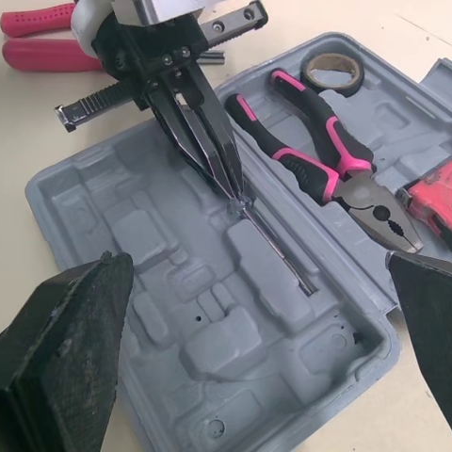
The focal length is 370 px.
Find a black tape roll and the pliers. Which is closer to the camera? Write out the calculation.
Black tape roll: pixel (326, 61), depth ≈ 26.9 cm
Pliers: pixel (341, 179), depth ≈ 21.7 cm
Depths: 21.7 < 26.9
Answer: pliers
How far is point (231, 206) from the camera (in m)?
0.214
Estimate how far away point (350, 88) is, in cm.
25.4
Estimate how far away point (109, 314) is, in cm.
8.1
